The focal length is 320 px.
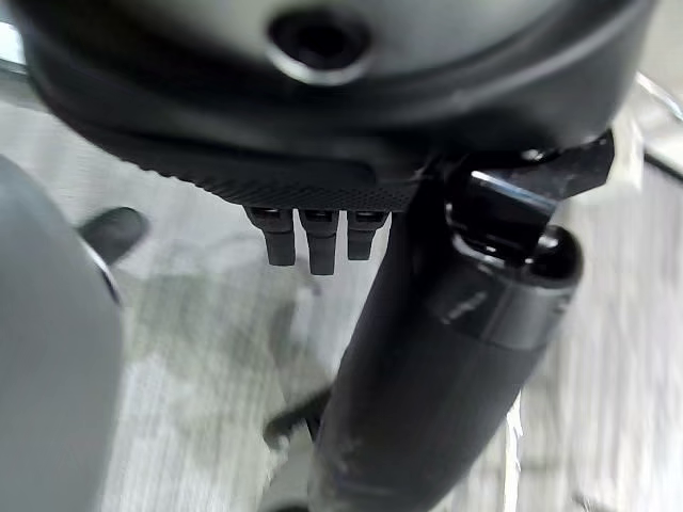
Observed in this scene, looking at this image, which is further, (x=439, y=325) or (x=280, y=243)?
(x=280, y=243)

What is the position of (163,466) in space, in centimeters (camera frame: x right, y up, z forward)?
(-32.3, -33.1, 54.1)

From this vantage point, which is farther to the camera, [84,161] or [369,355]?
[84,161]

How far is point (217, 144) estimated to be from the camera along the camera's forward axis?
58 mm

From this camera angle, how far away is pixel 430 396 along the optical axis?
0.072 meters

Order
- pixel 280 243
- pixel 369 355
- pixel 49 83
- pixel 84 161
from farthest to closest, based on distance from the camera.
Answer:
pixel 84 161, pixel 280 243, pixel 369 355, pixel 49 83

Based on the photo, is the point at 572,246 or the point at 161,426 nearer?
the point at 572,246

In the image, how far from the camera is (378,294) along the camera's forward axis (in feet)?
0.260

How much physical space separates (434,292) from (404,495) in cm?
6.2

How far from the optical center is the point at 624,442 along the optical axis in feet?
2.991

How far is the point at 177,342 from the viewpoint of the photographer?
56.0 centimetres

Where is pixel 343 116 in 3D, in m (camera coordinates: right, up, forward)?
(-0.002, 0.025, 0.053)

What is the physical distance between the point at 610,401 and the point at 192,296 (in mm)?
1099

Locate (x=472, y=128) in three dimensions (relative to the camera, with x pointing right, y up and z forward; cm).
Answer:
(1.9, 2.3, 5.3)

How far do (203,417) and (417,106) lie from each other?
0.650 metres

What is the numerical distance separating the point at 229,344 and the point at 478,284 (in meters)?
0.598

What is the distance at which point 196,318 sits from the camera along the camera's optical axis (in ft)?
1.876

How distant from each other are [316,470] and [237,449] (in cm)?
57.6

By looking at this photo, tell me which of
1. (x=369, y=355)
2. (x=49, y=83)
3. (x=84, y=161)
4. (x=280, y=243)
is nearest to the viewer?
(x=49, y=83)

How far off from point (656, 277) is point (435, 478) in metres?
1.271

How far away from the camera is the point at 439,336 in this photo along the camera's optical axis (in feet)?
0.216

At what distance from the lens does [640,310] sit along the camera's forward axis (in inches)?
37.64

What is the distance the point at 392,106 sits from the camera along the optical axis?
0.167 ft
